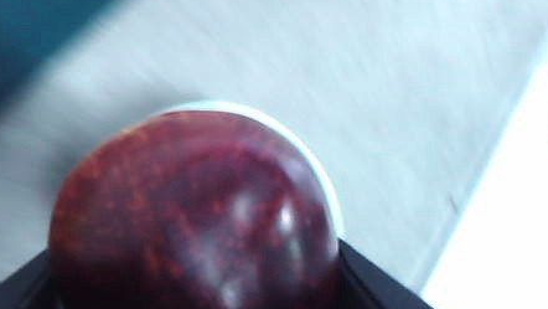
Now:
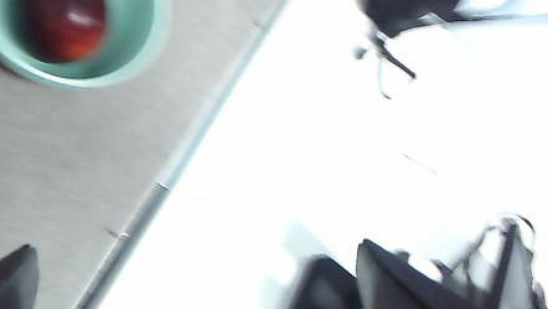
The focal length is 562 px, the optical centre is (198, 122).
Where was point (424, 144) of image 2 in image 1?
out of view
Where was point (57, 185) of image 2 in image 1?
out of view
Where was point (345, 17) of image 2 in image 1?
out of view
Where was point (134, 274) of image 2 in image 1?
out of view
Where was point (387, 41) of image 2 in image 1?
out of view
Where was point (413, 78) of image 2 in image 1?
out of view
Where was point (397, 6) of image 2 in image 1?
out of view
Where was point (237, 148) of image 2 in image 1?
out of view
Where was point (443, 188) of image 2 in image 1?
out of view
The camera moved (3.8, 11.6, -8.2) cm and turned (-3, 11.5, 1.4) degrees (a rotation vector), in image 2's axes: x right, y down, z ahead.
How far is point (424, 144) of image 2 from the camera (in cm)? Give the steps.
In image 1: out of view, so can't triangulate
Estimated depth ≈ 54.2 cm
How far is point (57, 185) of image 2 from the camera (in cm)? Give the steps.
In image 1: out of view, so can't triangulate
Estimated depth ≈ 37.1 cm
